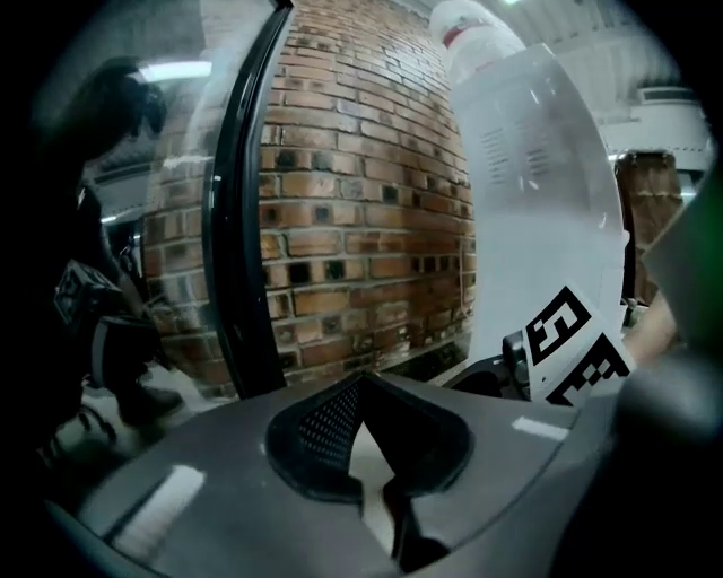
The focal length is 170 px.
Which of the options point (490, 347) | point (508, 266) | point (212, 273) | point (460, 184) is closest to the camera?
point (212, 273)

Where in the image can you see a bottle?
(476, 27)

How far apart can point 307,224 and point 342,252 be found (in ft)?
0.302

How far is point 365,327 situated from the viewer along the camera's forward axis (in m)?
0.397

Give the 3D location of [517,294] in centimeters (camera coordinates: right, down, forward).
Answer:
(29.2, 1.1, 24.8)

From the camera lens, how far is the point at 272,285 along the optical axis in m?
0.306

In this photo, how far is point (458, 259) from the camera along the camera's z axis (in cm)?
51.0

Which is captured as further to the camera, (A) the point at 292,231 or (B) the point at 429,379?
(B) the point at 429,379

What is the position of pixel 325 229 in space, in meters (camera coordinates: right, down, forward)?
(-0.070, -0.120, 0.334)

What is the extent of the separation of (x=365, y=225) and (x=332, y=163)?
0.513 ft

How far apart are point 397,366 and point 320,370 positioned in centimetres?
20.6

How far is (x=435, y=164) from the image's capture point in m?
0.433

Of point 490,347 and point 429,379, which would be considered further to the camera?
point 429,379

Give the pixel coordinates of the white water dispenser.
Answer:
(543, 225)

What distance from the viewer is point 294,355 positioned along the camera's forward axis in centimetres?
33.7

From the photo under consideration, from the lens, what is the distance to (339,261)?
1.162ft

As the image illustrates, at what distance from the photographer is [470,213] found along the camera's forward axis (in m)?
0.522

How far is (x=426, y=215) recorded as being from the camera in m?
0.437

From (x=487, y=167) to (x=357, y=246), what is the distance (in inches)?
12.57
